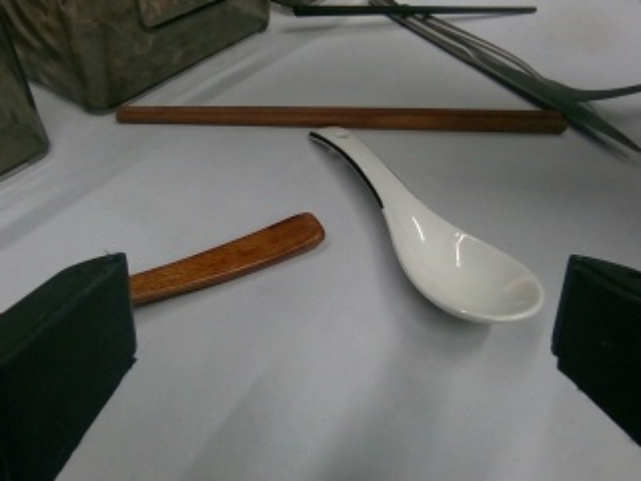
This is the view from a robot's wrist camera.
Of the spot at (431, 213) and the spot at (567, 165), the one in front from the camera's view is the spot at (431, 213).
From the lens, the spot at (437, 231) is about 17.3 cm away.
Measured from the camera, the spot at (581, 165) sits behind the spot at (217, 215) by 6.2 cm.
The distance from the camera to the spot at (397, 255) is 16.1 cm.
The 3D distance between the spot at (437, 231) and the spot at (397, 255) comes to 2.4 cm.
